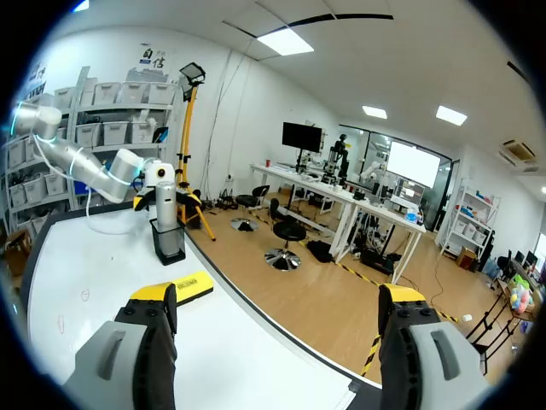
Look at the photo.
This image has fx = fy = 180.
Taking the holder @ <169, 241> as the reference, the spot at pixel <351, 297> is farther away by 3 feet.
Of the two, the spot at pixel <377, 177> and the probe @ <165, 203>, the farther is the spot at pixel <377, 177>.
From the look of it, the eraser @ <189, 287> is 1 foot from the camera.
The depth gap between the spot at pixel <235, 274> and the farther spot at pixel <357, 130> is 11 feet.
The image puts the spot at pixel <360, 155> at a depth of 16 feet.
